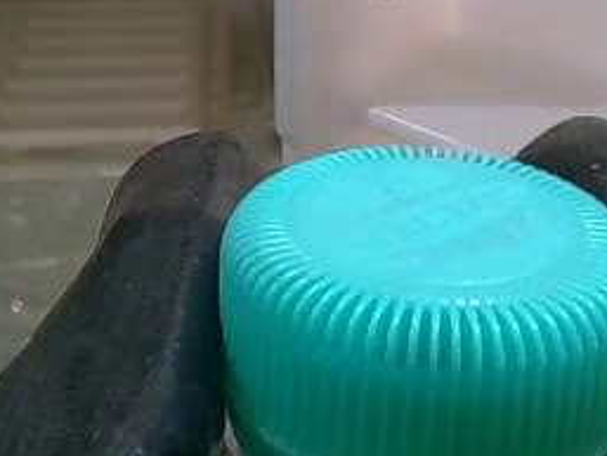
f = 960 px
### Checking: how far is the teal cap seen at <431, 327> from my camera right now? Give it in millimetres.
About 61 mm

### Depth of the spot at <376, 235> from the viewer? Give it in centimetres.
About 7 cm

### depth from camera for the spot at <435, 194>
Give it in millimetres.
About 75 mm

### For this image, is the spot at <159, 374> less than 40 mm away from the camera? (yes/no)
No

